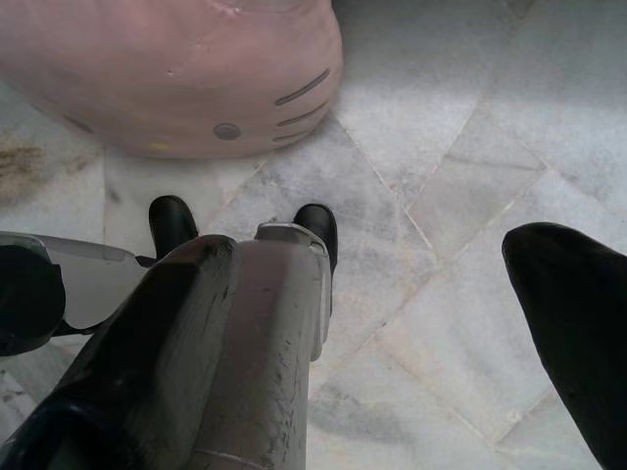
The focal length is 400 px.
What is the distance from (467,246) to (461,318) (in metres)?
0.116

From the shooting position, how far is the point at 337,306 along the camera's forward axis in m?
0.630

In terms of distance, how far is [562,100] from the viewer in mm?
588

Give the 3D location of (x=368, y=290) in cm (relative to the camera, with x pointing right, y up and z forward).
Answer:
(8.7, -10.6, 62.3)

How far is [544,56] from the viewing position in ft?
1.898

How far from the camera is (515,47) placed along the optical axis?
0.575 m

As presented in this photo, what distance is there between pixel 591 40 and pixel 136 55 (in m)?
0.618

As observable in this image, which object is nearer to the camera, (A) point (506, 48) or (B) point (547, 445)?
(A) point (506, 48)

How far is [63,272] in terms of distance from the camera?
1.074ft

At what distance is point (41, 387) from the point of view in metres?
0.685

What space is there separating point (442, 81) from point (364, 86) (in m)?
0.115

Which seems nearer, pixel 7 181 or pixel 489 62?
pixel 489 62

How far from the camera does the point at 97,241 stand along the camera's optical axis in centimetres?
64.6

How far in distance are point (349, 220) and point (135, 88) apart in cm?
35.1

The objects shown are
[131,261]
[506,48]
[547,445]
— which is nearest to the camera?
[131,261]

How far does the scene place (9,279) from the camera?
0.288 metres

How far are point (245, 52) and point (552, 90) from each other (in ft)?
1.561

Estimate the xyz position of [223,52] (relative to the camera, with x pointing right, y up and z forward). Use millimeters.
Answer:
(-81, 154, 355)

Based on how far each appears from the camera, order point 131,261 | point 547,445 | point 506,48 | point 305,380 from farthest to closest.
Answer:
1. point 547,445
2. point 506,48
3. point 131,261
4. point 305,380

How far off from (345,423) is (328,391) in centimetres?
6.4

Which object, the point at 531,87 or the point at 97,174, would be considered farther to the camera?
the point at 97,174

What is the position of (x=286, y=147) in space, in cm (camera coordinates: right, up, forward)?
(-4.2, 11.7, 60.7)

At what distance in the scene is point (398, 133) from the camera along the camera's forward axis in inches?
23.47
